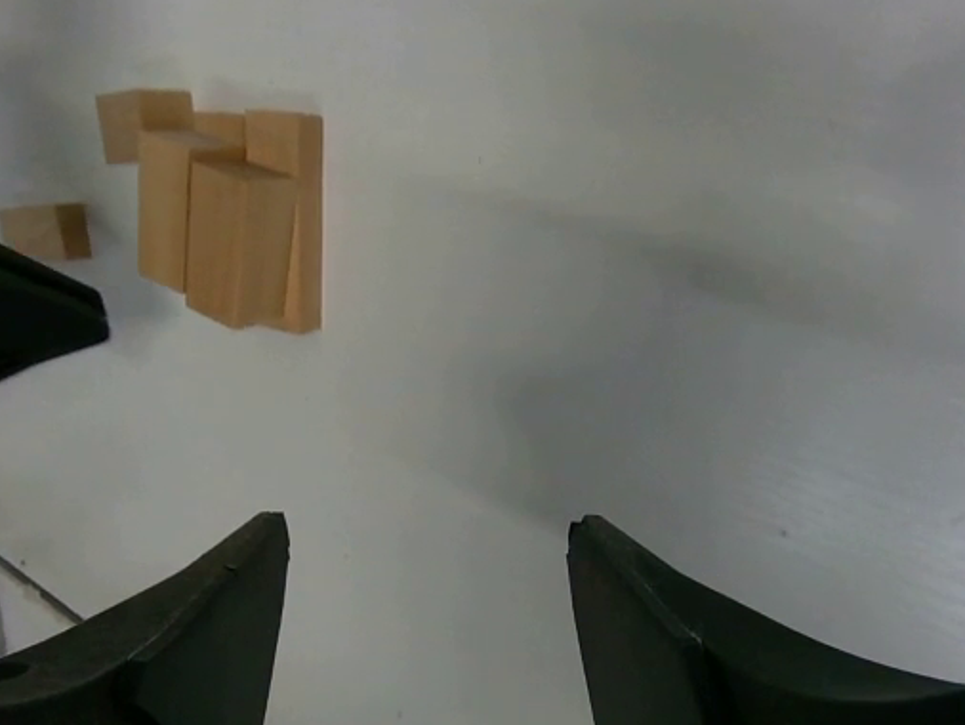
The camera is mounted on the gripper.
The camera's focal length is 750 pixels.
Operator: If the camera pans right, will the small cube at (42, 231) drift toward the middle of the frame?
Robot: No.
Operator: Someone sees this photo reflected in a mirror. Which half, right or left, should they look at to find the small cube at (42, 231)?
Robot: Right.
